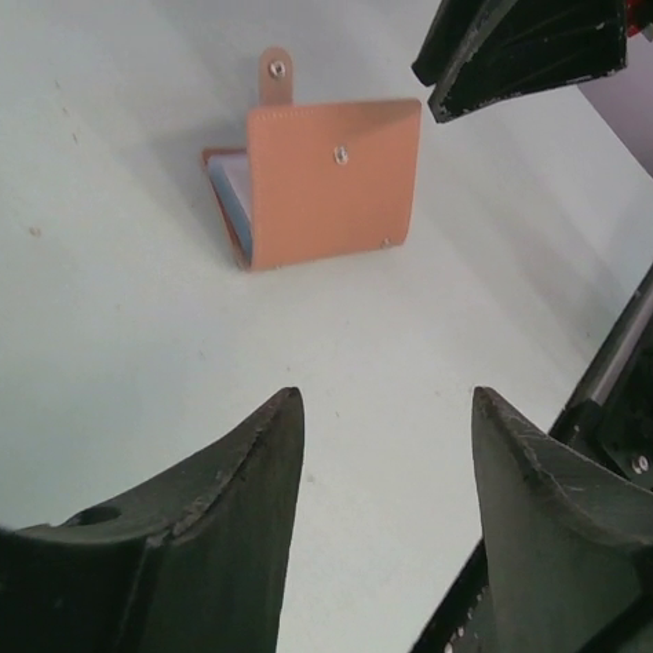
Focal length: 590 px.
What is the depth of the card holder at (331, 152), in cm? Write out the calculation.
Physical size ≈ 11.5 cm
Edge pixels: (203, 153), (415, 172)
Apparent size = √((415 − 203)² + (172 − 153)²) = 213 px
Distance from the camera = focal length × physical size / apparent size = 590 × 11.5 / 213 = 31.9 cm
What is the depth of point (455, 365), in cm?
35.2
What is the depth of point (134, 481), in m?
0.234
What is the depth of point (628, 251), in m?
0.517
